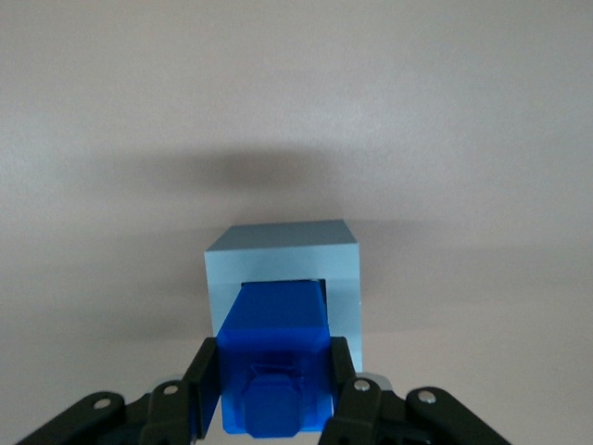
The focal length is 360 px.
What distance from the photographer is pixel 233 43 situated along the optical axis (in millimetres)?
264

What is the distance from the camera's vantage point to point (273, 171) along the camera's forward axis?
278mm

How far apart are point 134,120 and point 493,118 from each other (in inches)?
10.83

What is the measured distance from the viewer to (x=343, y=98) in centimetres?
26.9

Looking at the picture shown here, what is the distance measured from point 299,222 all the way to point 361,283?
0.071m

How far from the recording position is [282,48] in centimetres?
26.5

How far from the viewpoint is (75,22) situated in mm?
263

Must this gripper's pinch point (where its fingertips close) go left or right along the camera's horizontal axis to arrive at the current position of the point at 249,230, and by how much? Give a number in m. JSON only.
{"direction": "left", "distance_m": 0.028}

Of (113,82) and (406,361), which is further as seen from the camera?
(406,361)

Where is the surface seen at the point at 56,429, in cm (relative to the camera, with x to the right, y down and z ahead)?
(-6.3, 5.3, 9.1)

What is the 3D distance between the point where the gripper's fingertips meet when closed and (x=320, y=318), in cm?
2.2

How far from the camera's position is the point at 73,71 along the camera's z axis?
26.8 centimetres

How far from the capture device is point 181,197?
282mm

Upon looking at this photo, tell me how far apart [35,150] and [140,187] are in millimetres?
86

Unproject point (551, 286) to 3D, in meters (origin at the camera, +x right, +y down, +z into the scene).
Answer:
(0.206, 0.052, 0.290)

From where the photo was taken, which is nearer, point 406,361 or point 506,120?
point 506,120

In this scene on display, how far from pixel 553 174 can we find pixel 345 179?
16.3 cm

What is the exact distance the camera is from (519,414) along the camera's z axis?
1.009 feet

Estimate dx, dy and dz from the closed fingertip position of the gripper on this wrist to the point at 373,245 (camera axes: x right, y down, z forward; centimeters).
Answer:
(6.8, -3.6, 13.1)

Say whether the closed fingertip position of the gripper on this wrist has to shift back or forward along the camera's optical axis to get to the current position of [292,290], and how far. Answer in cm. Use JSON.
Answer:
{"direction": "forward", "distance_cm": 4.1}

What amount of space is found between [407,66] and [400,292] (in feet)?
0.578

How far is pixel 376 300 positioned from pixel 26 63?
32.8 centimetres

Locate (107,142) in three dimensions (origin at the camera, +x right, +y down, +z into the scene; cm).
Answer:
(-15.0, -6.3, 27.6)

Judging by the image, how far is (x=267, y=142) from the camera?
27.5 centimetres
